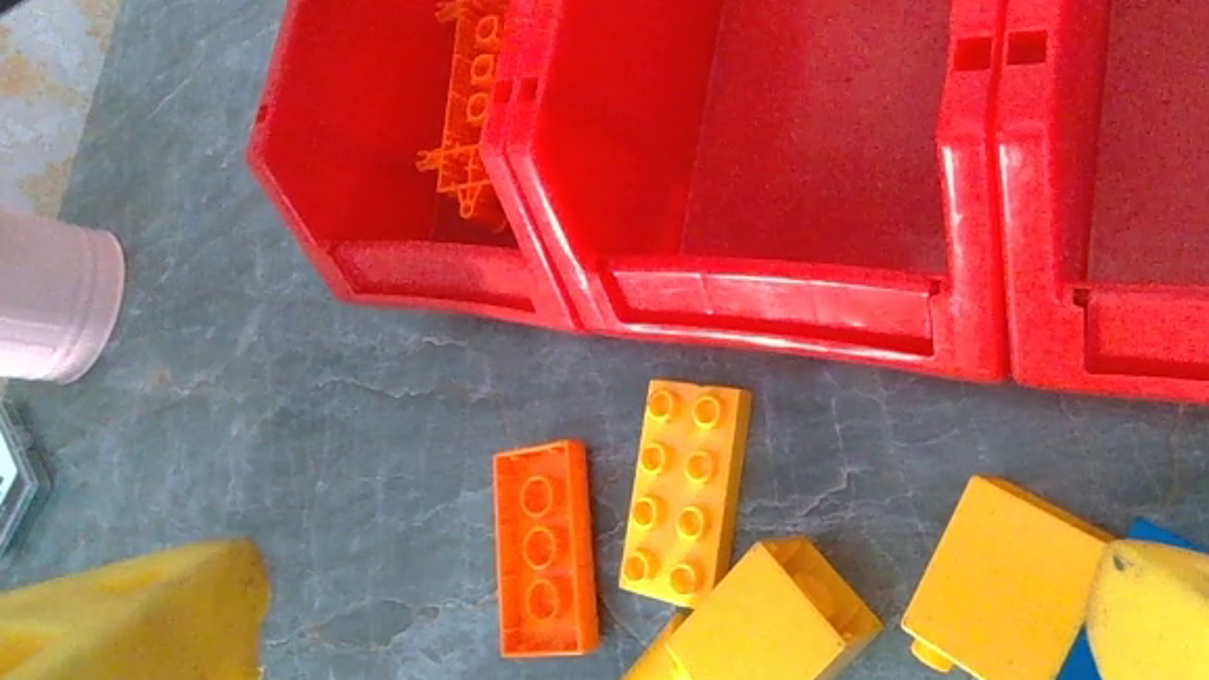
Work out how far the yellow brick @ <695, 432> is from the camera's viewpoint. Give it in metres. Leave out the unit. 0.244
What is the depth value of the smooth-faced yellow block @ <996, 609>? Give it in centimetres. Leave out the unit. 17.4
